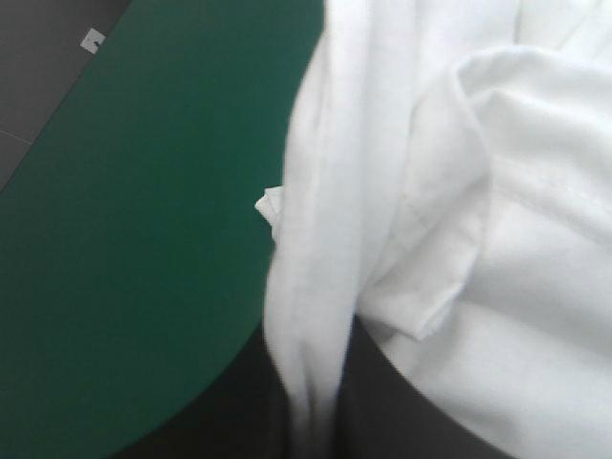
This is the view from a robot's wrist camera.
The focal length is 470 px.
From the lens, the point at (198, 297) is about 29.2 cm away.
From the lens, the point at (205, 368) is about 27.5 cm away.
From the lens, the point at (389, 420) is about 6.9 cm away.
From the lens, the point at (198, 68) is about 35.2 cm away.
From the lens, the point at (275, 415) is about 7.0 cm away.
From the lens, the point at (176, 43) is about 37.4 cm away.
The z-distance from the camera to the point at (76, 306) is 33.8 cm.
